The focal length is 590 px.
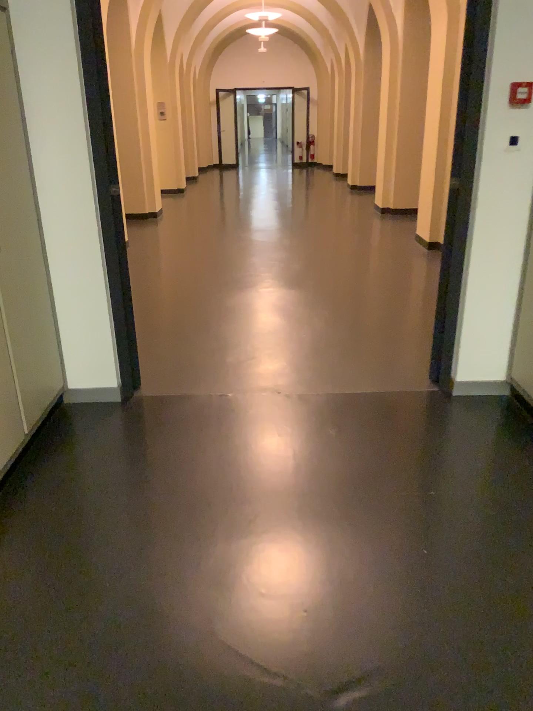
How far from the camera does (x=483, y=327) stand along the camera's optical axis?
3.02 metres

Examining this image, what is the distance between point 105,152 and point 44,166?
28 cm

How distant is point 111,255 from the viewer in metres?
2.90

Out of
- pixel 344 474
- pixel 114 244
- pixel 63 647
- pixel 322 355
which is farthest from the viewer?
pixel 322 355

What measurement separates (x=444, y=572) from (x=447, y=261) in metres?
1.70

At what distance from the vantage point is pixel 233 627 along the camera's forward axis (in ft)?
5.69

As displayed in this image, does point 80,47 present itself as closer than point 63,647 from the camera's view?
No

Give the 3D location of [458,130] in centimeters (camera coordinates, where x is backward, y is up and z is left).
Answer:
(-279, 103, -92)

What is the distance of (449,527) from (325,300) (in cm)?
284

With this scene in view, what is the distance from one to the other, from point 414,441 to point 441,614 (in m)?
1.02

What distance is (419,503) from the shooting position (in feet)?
7.48

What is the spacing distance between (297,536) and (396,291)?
3.20 m

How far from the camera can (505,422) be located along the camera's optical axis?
2.86 m

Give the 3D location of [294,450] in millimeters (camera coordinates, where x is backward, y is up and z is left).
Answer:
(-2668, -464, -131)

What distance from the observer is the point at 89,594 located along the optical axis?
6.12 ft

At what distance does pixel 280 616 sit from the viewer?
1771 millimetres

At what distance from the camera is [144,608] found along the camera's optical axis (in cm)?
181

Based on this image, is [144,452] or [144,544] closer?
[144,544]

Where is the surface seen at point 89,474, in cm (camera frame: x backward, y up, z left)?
(-249, -54, 75)

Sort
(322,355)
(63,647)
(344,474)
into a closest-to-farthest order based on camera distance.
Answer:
(63,647) < (344,474) < (322,355)

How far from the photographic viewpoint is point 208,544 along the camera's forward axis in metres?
2.08

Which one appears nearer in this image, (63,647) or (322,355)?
(63,647)

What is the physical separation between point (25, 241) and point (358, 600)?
194 centimetres
